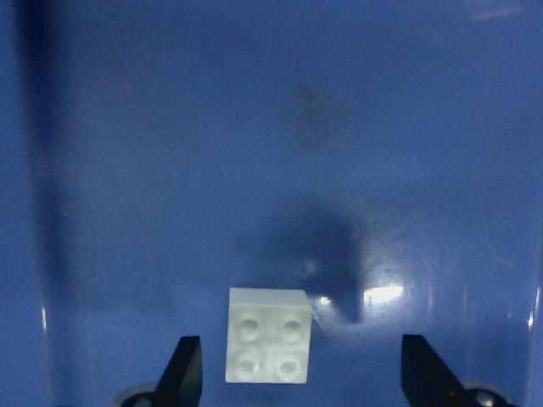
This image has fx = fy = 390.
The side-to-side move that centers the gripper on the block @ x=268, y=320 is 1.5cm left.
